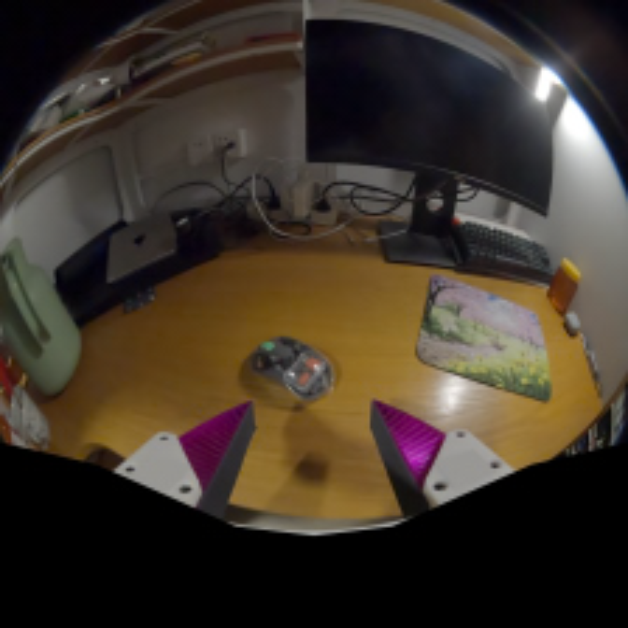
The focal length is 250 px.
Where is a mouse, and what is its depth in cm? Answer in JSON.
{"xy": [295, 365], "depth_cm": 25.7}
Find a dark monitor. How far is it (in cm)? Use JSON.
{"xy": [480, 141], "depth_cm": 27.2}
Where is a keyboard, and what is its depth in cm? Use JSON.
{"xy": [483, 250], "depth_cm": 41.0}
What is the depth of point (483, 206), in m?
0.592
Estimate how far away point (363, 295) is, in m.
0.383
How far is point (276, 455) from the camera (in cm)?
21.0
